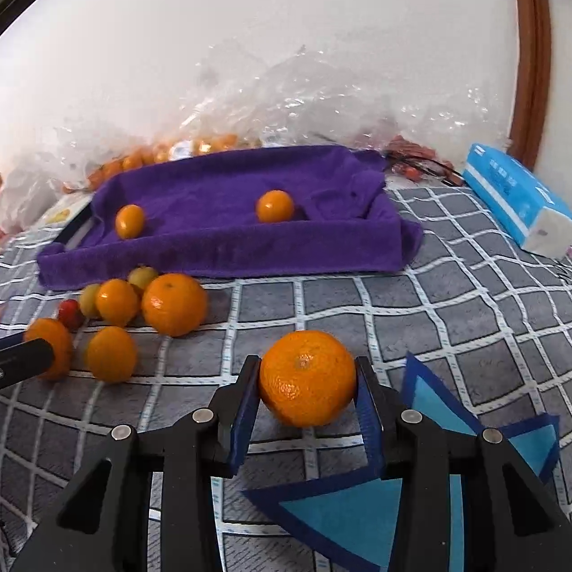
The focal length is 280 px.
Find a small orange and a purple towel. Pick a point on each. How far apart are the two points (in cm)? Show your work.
Small orange: pixel (308, 381), depth ~ 9.5 cm
Purple towel: pixel (212, 214), depth ~ 25.7 cm
Gap in the image plane ~ 14.4 cm
Depth gap = 25.7 - 9.5 = 16.2 cm
Distance = sqrt(gap in the image plane**2 + depth gap**2) = sqrt(14.4**2 + 16.2**2) = 21.7 cm
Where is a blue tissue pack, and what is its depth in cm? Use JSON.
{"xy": [528, 210], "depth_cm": 19.4}
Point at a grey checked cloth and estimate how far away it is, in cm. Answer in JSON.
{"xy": [523, 335], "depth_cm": 14.3}
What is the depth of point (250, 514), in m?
0.086
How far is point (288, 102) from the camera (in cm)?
32.6
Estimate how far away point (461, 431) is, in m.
0.109
